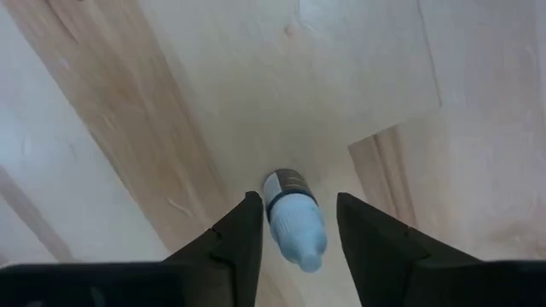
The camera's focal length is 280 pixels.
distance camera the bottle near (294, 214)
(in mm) 90 mm
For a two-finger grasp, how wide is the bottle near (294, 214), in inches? 0.7 in
